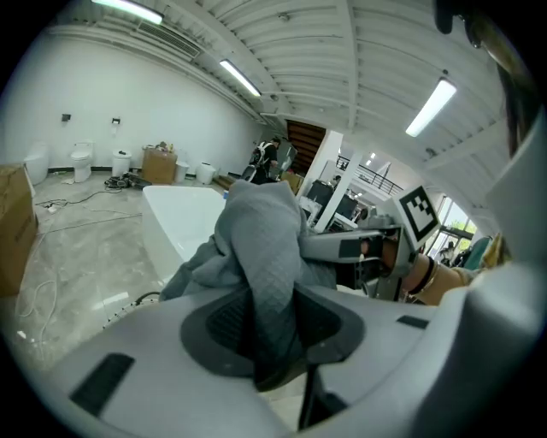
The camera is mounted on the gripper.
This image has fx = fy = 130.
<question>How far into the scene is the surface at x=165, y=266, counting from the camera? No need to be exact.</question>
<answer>Roughly 0.61 m.</answer>
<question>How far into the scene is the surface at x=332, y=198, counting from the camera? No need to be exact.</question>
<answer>Roughly 2.73 m.</answer>
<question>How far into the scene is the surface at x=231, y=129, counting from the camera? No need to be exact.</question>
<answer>Roughly 3.48 m.</answer>
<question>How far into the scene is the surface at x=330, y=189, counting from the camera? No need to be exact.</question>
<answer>Roughly 2.95 m.</answer>
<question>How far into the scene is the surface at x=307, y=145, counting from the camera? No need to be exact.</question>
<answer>Roughly 3.77 m.</answer>
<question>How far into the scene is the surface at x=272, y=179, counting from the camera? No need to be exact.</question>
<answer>Roughly 2.93 m.</answer>
